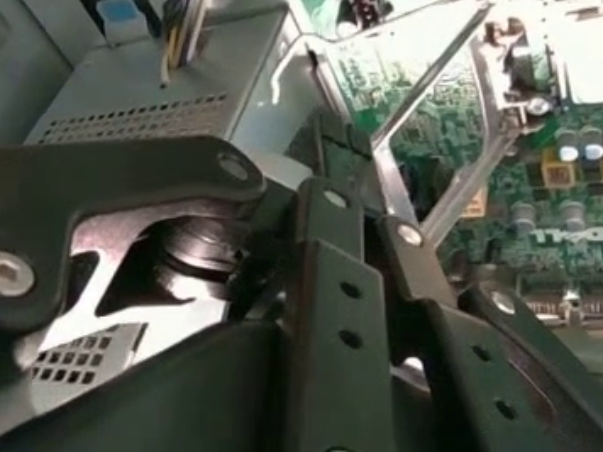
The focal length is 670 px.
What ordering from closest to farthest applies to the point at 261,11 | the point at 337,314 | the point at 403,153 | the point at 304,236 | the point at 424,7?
the point at 337,314, the point at 304,236, the point at 424,7, the point at 261,11, the point at 403,153

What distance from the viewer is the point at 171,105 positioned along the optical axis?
0.200 metres

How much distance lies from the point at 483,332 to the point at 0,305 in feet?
0.225

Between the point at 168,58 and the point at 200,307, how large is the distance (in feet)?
0.390

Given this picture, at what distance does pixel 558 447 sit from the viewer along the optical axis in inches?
4.22

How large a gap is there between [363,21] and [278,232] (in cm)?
9.0

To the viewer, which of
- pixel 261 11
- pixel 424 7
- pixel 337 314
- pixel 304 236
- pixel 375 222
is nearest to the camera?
pixel 337 314

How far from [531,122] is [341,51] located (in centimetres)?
6.3

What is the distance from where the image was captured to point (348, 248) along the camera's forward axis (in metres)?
0.113

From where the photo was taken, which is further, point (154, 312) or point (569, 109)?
point (569, 109)

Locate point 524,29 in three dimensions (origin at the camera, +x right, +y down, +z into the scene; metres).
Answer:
(0.061, -0.054, 0.183)

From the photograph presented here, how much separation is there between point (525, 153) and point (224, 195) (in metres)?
0.144

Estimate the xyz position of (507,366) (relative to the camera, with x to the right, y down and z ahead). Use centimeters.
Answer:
(2.9, 2.0, 9.6)

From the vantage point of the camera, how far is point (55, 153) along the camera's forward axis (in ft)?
0.311

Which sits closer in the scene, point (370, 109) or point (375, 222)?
point (375, 222)

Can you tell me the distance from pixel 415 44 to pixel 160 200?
0.125 metres

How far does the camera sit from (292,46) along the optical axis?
212 millimetres

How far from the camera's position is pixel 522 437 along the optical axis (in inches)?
3.26

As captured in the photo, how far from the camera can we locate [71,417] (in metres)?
0.066

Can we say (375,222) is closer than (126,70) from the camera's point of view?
Yes

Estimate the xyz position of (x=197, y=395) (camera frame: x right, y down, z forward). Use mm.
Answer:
(-12, 19, 75)

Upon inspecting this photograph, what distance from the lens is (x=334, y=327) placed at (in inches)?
3.35

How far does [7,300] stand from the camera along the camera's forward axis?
7.1 centimetres
